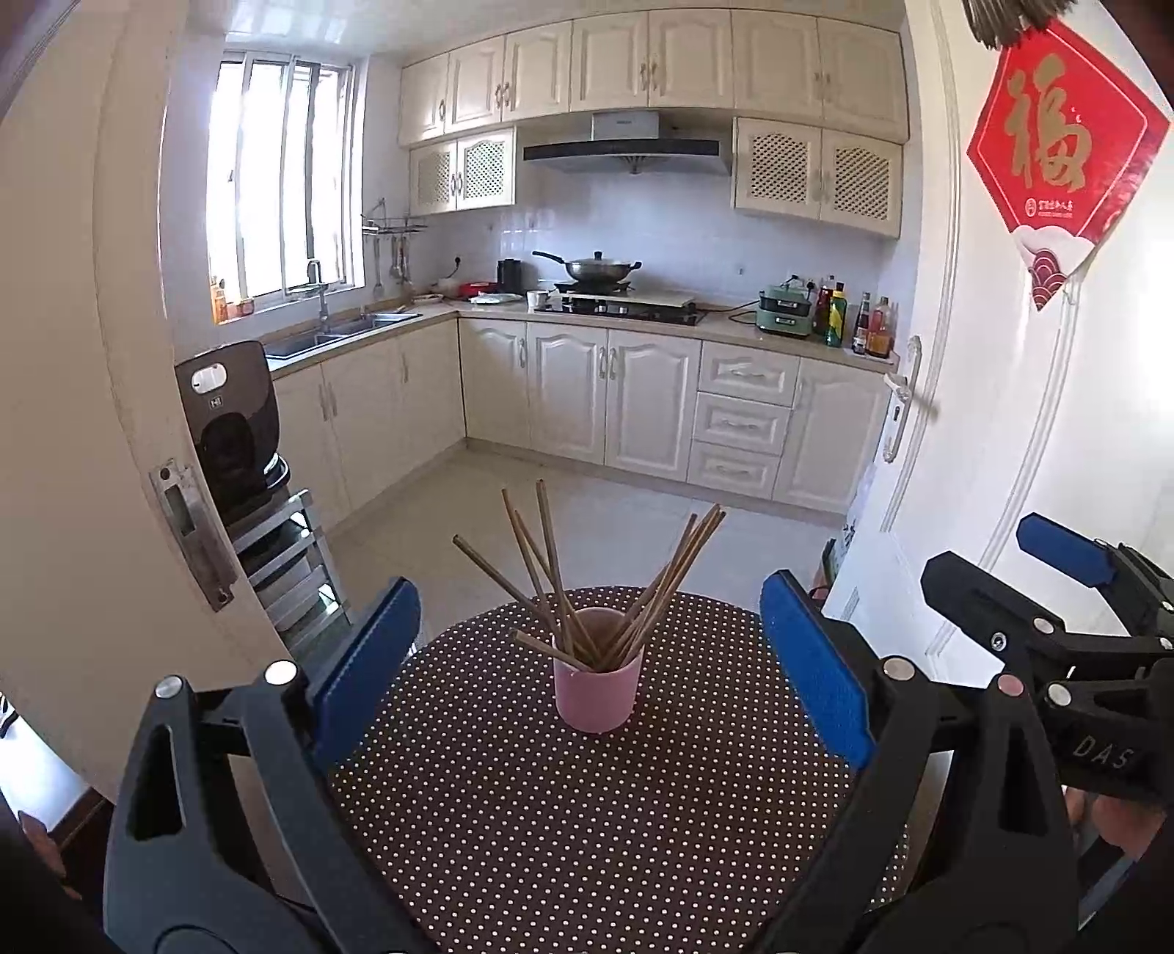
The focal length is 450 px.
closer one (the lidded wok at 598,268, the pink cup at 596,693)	the pink cup
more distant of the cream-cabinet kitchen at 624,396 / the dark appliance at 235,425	the cream-cabinet kitchen
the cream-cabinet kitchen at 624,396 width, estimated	1.3 ft
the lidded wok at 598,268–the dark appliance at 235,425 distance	5.7 ft
